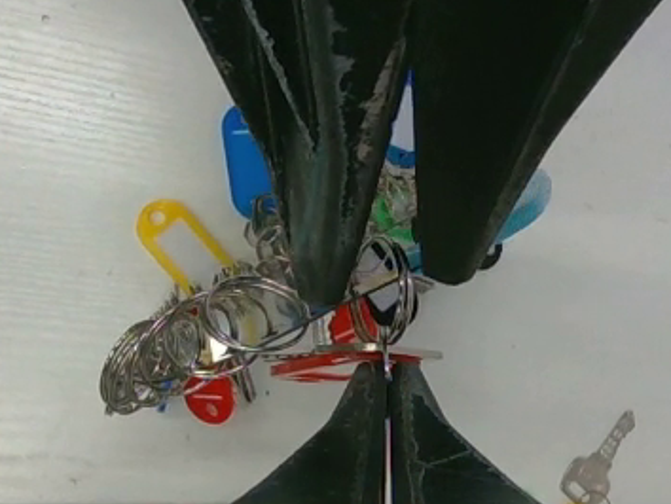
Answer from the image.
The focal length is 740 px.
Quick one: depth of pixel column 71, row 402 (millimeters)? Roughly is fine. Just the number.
290
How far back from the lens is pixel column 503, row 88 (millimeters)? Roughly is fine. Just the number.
121
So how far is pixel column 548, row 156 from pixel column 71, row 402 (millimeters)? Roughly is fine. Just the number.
234
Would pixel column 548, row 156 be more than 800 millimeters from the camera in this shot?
No.
